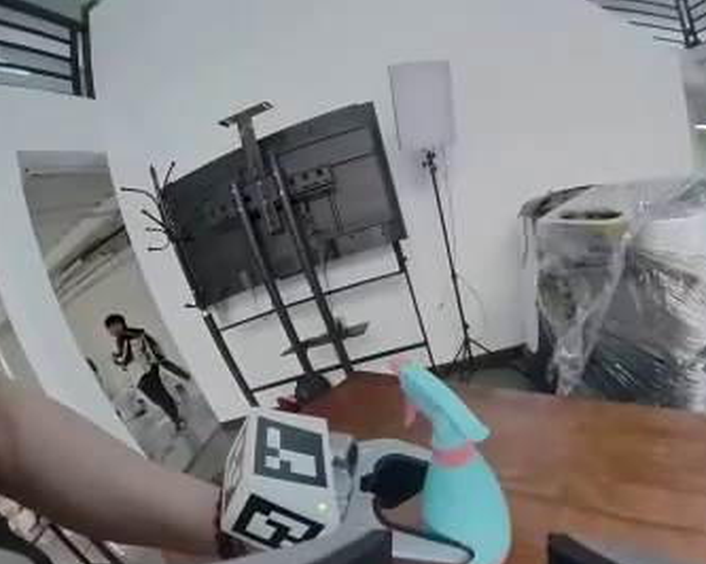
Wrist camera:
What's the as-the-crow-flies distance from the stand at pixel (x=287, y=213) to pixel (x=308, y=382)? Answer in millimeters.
roughly 862 mm
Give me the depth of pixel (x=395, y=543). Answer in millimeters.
roughly 180 mm
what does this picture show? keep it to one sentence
a teal and pink spray bottle by a wooden table, with an arm and a cube with black and white markers next to it, and a big screen on a stand, a light on a tripod, plastic-wrapped items and a person in a doorway behind.
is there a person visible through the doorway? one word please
yes
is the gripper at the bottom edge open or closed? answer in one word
open
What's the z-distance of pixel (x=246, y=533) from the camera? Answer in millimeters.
roughly 177 mm
